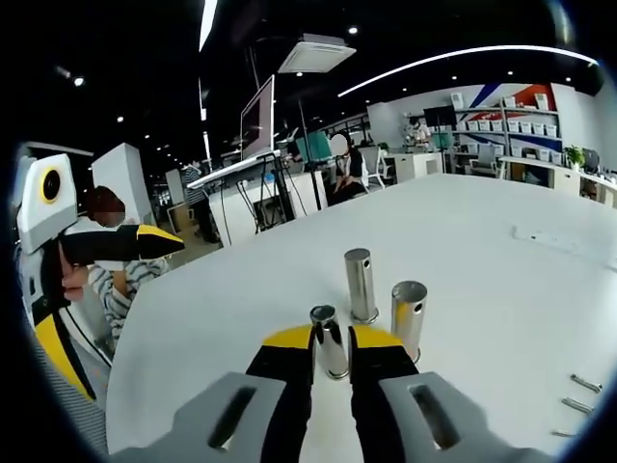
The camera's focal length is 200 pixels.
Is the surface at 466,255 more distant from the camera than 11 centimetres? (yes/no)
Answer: Yes.
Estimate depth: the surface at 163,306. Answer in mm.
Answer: 225 millimetres.
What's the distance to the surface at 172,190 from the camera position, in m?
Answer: 3.68 metres.
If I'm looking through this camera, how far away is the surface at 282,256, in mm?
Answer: 319 millimetres.
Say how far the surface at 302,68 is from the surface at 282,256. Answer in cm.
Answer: 376 centimetres.
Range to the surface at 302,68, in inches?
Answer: 104 inches.
